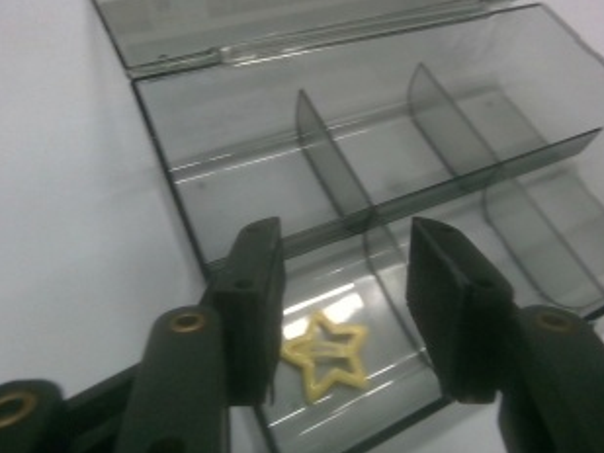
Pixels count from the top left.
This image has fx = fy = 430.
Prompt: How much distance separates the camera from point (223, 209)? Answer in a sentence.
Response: I'd say 16.4 centimeters.

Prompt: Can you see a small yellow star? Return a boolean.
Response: true

